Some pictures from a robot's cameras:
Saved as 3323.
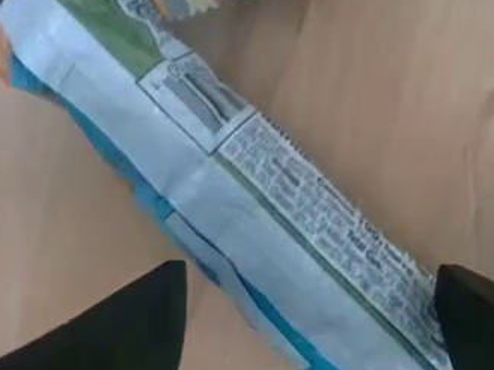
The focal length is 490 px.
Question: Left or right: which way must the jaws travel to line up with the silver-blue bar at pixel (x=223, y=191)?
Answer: left

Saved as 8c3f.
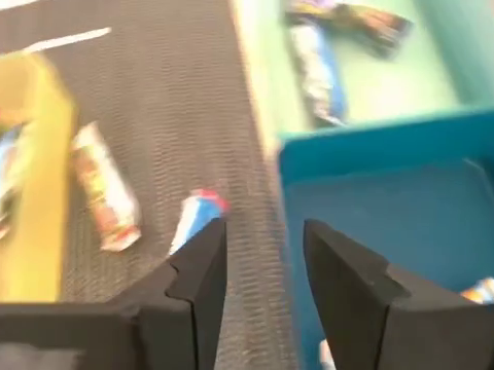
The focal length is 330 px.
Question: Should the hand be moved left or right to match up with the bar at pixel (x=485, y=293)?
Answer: right

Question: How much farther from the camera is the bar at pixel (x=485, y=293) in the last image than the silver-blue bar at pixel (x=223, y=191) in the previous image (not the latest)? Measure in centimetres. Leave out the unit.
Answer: 12.8

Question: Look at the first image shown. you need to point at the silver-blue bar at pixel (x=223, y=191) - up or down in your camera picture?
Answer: up

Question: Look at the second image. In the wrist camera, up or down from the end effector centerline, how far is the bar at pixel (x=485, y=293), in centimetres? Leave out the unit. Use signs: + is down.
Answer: +9.5

